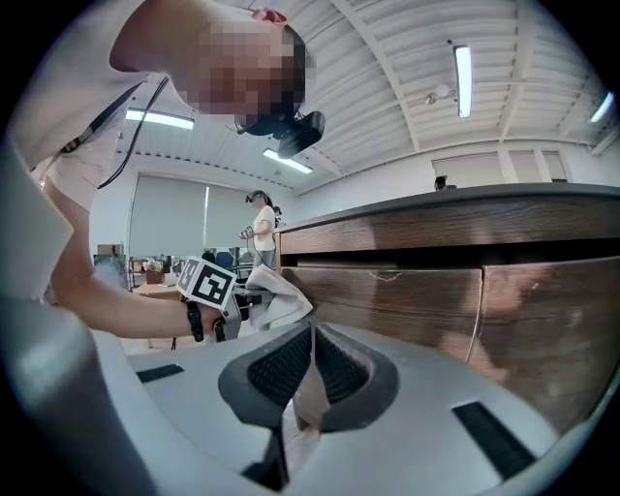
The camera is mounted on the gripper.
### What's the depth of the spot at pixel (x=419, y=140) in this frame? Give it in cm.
Approximately 225.7 cm.

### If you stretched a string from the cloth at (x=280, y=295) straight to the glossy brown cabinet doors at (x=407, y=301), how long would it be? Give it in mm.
Approximately 254 mm.

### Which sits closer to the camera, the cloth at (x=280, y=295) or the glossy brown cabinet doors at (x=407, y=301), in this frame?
The glossy brown cabinet doors.

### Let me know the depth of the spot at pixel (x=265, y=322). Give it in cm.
Approximately 31.1 cm.

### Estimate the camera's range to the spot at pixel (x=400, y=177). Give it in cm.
Approximately 282.5 cm.

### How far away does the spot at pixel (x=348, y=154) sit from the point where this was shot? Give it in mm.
Approximately 3022 mm.

